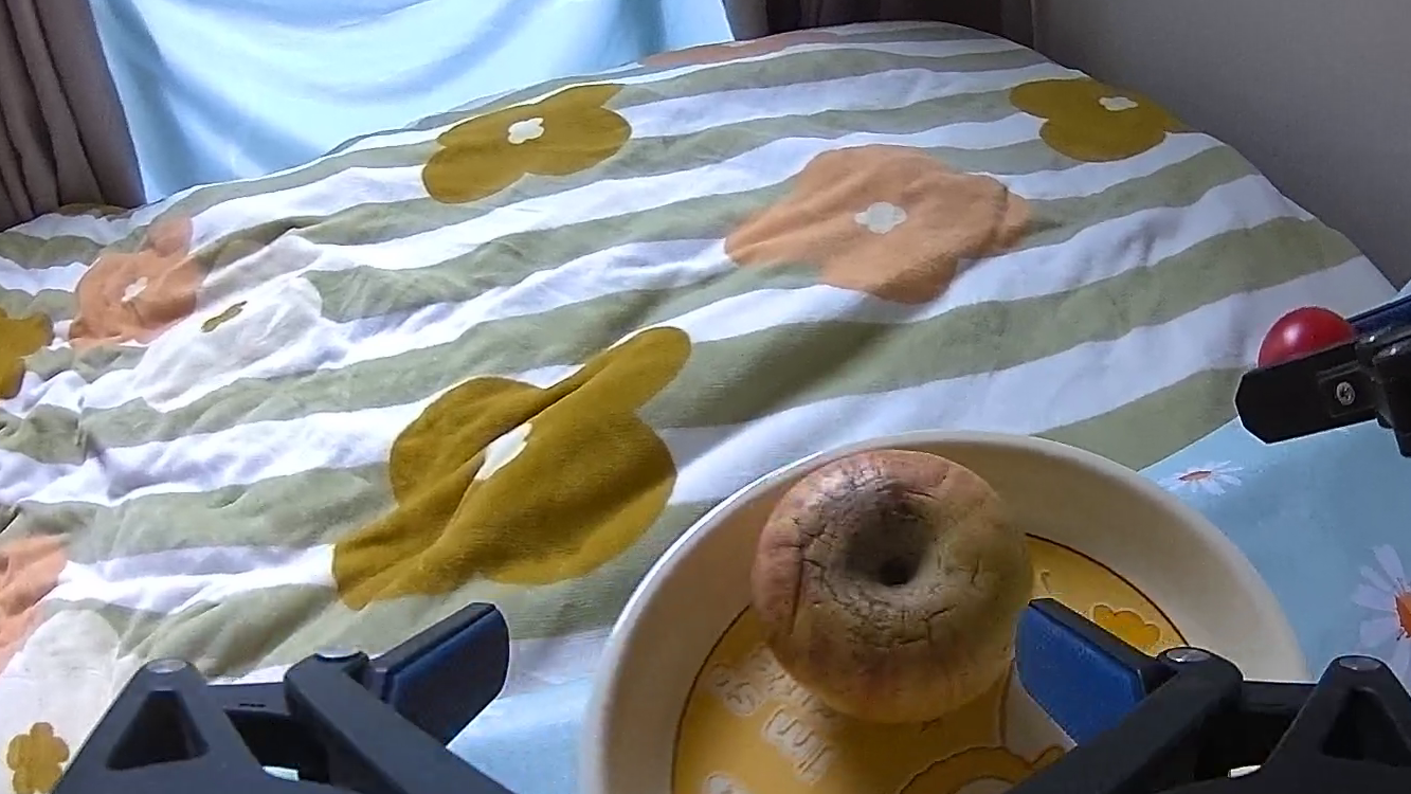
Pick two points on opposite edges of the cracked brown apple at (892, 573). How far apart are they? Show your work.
True span ≈ 6.8 cm
Edge pixels: (851, 715), (927, 454)
Apparent span = √((927 − 851)² + (715 − 454)²) = 272 px
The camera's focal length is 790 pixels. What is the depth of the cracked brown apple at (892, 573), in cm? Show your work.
Distance from the camera = focal length × true span ÷ apparent span = 790 × 6.8 ÷ 272 = 19.8 cm
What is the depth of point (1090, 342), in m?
0.58
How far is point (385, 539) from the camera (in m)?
0.51
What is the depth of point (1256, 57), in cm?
79.7
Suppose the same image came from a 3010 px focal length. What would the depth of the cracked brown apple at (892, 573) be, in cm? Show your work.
Distance from the camera = focal length × true span ÷ apparent span = 3010 × 6.8 ÷ 272 = 75.2 cm
